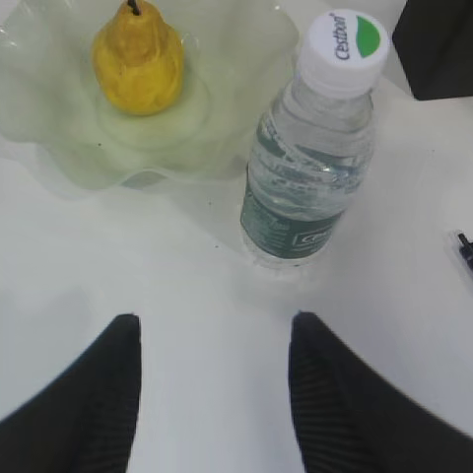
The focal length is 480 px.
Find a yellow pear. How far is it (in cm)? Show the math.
Position in the image: (137, 48)
Edge pixels: (104, 90), (175, 31)
Span in pixels = √((175 - 104)² + (90 - 31)²) = 92 px
True span ≈ 6.6 cm
Distance = focal length · true span / span in pixels = 480 · 6.6 / 92 = 34.4 cm
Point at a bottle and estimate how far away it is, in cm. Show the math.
Position in the image: (314, 142)
Edge pixels: (261, 118), (368, 161)
Span in pixels = √((368 - 261)² + (161 - 118)²) = 115 px
True span ≈ 5.4 cm
Distance = focal length · true span / span in pixels = 480 · 5.4 / 115 = 22.5 cm
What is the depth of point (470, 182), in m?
0.357
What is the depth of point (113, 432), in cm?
9.3
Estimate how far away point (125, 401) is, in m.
0.102
